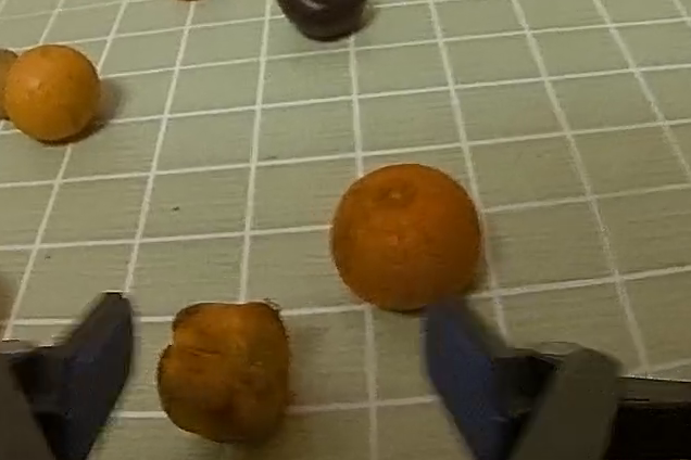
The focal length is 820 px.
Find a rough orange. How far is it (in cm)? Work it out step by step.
Position in the image: (48, 88)
Endpoints: (3, 93), (99, 93)
Apparent size = 99 - 3 = 96 px
Real size ≈ 3.9 cm
Distance = focal length · real size / apparent size = 820 · 3.9 / 96 = 33.3 cm
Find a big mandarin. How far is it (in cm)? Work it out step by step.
Position in the image: (403, 235)
Endpoints: (330, 237), (480, 237)
Apparent size = 480 - 330 = 150 px
Real size ≈ 4.2 cm
Distance = focal length · real size / apparent size = 820 · 4.2 / 150 = 23.0 cm
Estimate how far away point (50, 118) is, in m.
0.31
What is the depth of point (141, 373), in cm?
22.5
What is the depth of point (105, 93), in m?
0.35
